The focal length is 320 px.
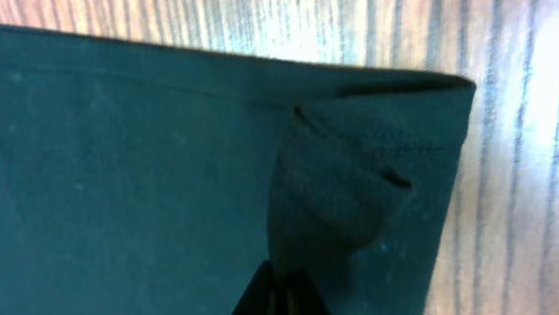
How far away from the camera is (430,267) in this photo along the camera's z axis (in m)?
0.136

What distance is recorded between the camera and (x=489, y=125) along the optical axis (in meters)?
0.114

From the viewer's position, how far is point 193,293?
182 mm

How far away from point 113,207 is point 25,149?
0.214ft

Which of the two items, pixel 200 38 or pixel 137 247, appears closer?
pixel 200 38

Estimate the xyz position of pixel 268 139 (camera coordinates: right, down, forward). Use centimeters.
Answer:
(-0.5, -0.8, 14.3)

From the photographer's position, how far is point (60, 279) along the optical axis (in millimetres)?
215

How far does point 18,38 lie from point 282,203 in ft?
0.538

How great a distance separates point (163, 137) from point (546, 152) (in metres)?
0.161

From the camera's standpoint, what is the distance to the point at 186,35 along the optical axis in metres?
0.139

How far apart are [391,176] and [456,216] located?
0.031 metres

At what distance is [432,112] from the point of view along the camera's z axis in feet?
0.381

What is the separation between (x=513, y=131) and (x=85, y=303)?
265mm

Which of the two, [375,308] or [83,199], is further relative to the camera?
[83,199]

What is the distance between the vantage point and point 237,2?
0.421 ft

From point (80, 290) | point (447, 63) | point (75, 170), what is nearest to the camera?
point (447, 63)

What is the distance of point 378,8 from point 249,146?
0.077m

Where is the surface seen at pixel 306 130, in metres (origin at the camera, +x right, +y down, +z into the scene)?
(0.011, -0.011, 0.134)

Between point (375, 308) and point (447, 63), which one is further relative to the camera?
point (375, 308)

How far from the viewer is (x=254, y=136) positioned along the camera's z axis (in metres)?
0.144

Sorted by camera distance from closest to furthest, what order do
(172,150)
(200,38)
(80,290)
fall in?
(200,38) < (172,150) < (80,290)

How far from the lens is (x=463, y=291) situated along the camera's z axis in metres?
0.136

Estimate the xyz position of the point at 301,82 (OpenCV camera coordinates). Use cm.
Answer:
(0.9, -3.1, 13.0)
